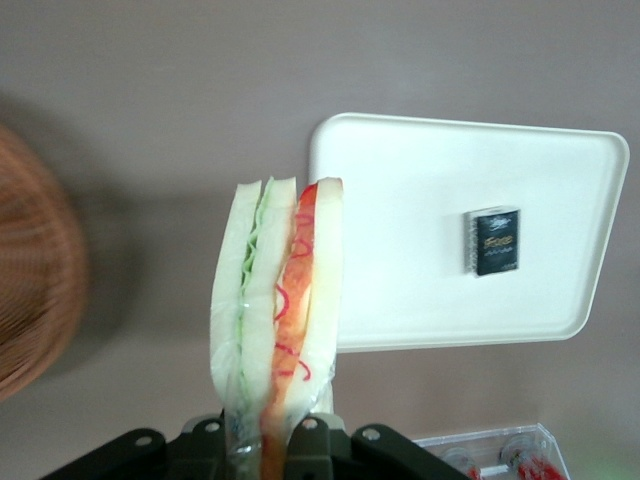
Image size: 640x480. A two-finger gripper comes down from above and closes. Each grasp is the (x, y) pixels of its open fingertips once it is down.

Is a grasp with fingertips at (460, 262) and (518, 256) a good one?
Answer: Yes

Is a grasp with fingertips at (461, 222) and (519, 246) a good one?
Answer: Yes

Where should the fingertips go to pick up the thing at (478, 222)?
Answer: [[459, 228], [521, 226]]

